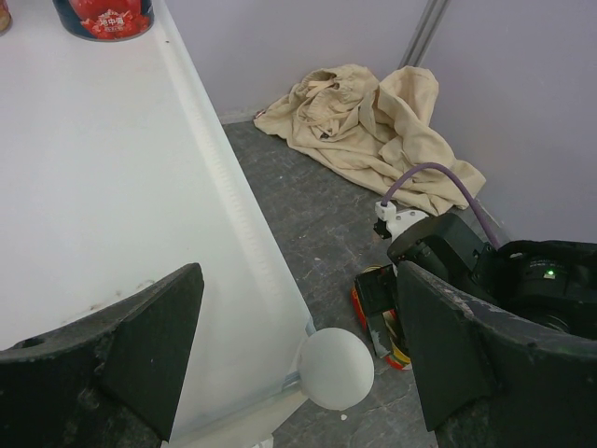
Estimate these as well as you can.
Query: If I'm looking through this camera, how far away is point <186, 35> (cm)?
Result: 55.6
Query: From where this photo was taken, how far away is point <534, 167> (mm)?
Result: 676
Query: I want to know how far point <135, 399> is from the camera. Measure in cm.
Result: 8.9
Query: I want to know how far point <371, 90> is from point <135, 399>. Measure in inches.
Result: 26.3
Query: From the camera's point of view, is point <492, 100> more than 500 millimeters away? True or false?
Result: true
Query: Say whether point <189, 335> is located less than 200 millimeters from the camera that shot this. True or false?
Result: true
